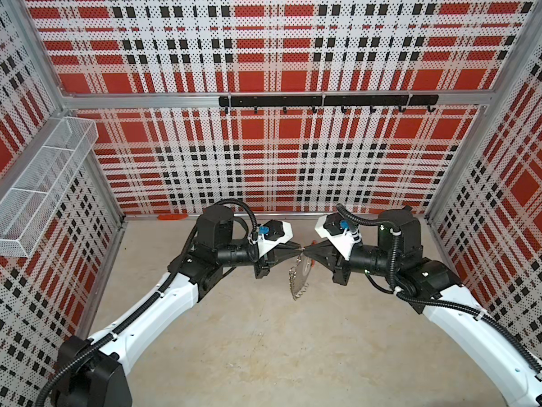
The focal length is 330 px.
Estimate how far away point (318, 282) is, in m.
1.056
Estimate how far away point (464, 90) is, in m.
0.916
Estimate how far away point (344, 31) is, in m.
0.808
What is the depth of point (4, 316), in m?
0.731
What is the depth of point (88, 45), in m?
0.832
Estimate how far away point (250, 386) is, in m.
0.852
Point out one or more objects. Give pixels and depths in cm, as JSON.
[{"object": "black hook rail", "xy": [314, 102], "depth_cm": 91.3}, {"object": "white wire mesh basket", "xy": [20, 221], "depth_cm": 71.0}]
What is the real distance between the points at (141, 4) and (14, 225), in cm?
57.7
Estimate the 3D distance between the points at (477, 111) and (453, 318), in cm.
77.8
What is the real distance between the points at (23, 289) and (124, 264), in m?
0.347
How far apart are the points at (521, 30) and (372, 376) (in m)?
0.939
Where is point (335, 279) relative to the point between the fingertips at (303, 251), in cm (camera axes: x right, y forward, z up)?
5.6, -5.1, -5.6
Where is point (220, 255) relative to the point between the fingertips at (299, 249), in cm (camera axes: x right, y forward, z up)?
-16.1, -6.8, -1.1
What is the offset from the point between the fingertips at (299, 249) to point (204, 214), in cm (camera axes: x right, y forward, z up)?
-18.5, -11.3, 6.4
